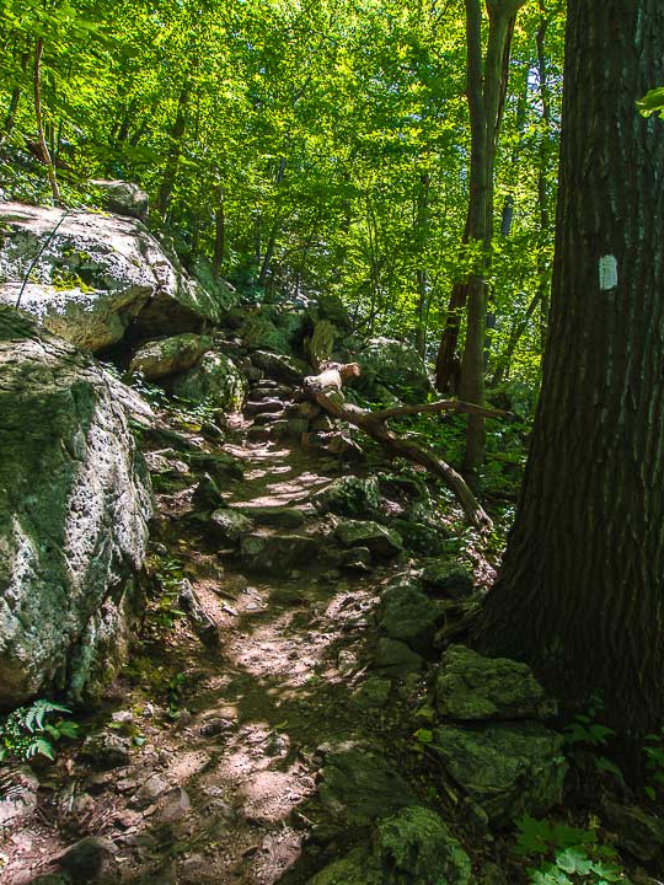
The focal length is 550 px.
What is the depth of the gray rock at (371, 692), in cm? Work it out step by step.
Opposite edges: (351, 692), (391, 692)
Actual size ≈ 25.7 cm
Apparent size = 391 − 351 = 40 px
Depth = focal length × actual size ÷ apparent size = 550 × 25.7 ÷ 40 = 353.4 cm
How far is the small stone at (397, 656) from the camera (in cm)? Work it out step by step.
Opposite edges: (370, 651), (423, 659)
Actual size ≈ 37.7 cm
Apparent size = √((423 − 370)² + (659 − 651)²) = 54 px
Depth = focal length × actual size ÷ apparent size = 550 × 37.7 ÷ 54 = 384.0 cm
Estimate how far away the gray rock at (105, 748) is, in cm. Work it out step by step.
Opposite edges: (79, 751), (131, 751)
Actual size ≈ 27.4 cm
Apparent size = 131 − 79 = 52 px
Depth = focal length × actual size ÷ apparent size = 550 × 27.4 ÷ 52 = 289.8 cm
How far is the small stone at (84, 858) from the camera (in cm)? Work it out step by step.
Opposite edges: (66, 876), (109, 841)
Actual size ≈ 23.6 cm
Apparent size = √((109 − 66)² + (876 − 841)²) = 55 px
Depth = focal length × actual size ÷ apparent size = 550 × 23.6 ÷ 55 = 236.0 cm
